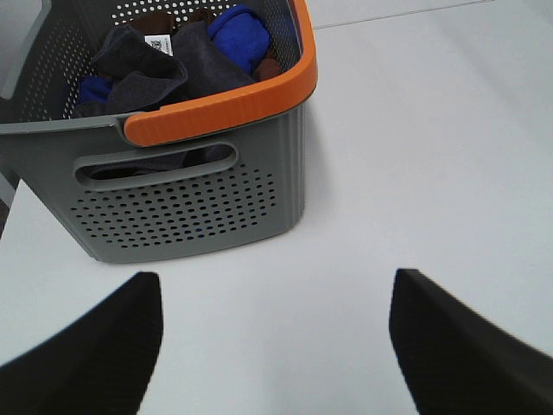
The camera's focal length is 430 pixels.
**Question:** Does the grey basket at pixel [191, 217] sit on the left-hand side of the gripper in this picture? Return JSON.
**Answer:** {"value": true}

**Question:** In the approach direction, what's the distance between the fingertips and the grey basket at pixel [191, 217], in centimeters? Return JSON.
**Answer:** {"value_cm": 24.1}

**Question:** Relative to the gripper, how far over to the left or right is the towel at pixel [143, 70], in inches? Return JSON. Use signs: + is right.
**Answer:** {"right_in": -5.1}

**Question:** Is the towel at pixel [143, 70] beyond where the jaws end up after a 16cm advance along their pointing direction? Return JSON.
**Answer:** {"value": true}

